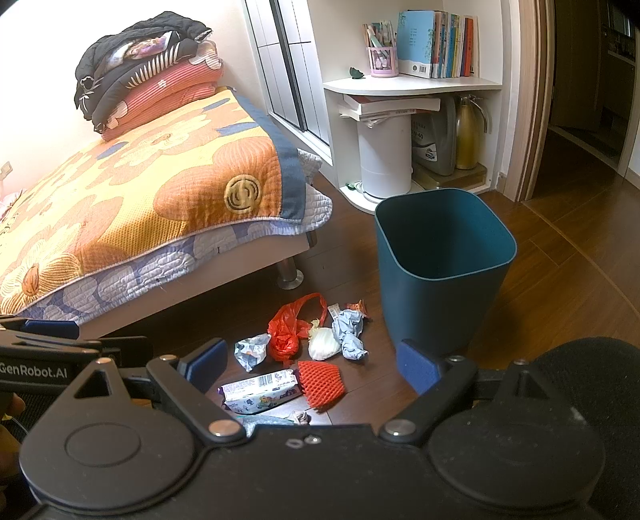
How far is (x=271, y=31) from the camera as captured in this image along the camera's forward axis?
0.907 metres

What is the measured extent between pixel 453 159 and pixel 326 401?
742 millimetres

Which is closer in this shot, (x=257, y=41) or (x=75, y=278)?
(x=75, y=278)

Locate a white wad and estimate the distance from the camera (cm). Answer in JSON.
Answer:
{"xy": [324, 344], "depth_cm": 56.3}

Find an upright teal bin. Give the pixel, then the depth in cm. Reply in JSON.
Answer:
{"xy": [420, 304], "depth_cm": 38.4}

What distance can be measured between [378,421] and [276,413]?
181 mm

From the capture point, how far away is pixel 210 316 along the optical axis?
68.6 centimetres

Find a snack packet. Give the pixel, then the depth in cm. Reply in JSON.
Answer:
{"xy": [260, 390], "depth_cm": 49.9}

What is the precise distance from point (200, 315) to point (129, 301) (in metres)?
0.220

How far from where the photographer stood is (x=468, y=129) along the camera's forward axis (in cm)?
71.9

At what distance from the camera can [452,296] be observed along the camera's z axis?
367mm

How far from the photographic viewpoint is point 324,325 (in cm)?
61.3

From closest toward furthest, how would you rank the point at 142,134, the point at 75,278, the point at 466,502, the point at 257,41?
1. the point at 466,502
2. the point at 75,278
3. the point at 142,134
4. the point at 257,41

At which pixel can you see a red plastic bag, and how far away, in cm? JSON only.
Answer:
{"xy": [286, 332], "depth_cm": 57.7}

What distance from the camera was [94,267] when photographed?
0.424 meters

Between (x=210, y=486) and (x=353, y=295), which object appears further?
(x=353, y=295)

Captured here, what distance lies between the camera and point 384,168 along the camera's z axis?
30.33 inches

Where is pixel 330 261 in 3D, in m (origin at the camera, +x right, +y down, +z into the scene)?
(0.059, -0.041, 0.735)

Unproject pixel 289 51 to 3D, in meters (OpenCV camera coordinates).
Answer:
(-0.063, -0.848, 0.893)

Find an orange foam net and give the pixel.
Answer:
(320, 382)

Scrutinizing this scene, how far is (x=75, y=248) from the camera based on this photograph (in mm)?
410

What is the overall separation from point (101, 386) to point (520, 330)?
0.678m
